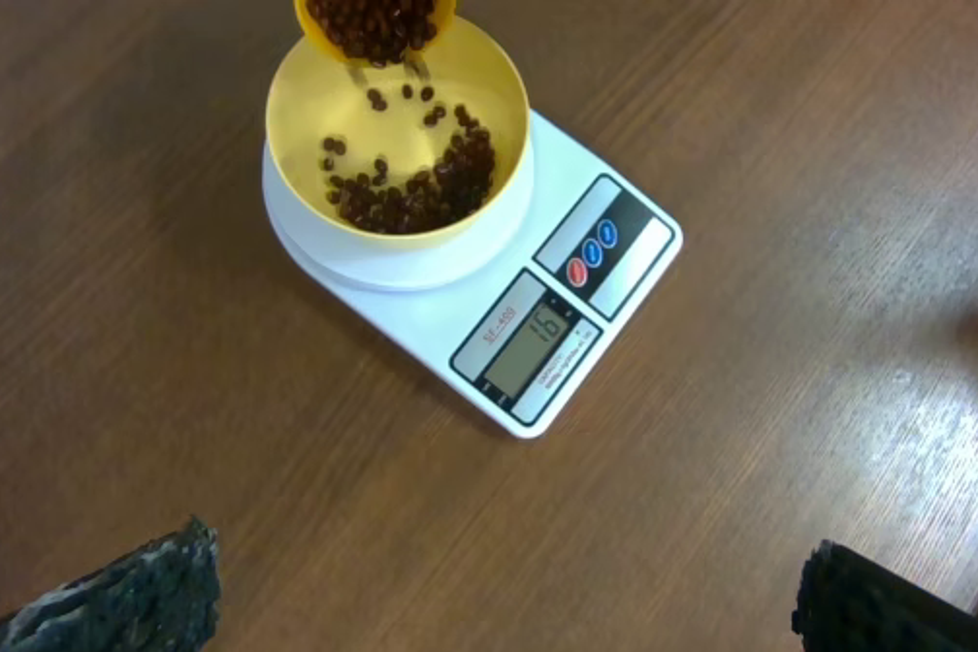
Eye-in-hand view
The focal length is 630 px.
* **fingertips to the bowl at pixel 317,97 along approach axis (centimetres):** 26.6
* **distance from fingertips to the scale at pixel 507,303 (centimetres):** 24.9
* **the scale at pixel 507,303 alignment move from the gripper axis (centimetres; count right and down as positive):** (-0.6, 5.4)
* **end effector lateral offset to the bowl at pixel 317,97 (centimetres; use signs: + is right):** -10.1
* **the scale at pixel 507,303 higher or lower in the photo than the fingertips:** higher
